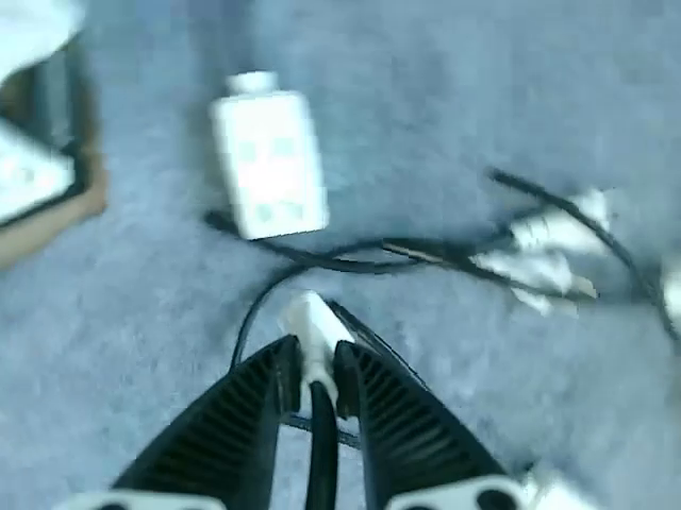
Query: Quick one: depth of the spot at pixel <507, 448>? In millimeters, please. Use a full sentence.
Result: The spot at pixel <507, 448> appears at a camera distance of 237mm.
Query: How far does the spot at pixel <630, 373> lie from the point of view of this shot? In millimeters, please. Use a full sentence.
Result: The spot at pixel <630, 373> has a depth from the camera of 243mm.
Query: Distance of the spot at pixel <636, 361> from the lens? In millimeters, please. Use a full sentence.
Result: Measured from the camera, the spot at pixel <636, 361> is 243mm away.
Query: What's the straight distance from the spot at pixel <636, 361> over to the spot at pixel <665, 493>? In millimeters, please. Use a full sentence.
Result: Taking depth into account, the spot at pixel <636, 361> and the spot at pixel <665, 493> are 90mm apart.
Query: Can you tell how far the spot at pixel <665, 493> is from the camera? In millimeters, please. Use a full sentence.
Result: From where the picture was taken, the spot at pixel <665, 493> is about 267mm away.
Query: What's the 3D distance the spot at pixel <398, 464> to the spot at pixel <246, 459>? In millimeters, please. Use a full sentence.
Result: A straight line from the spot at pixel <398, 464> to the spot at pixel <246, 459> would be 27mm long.
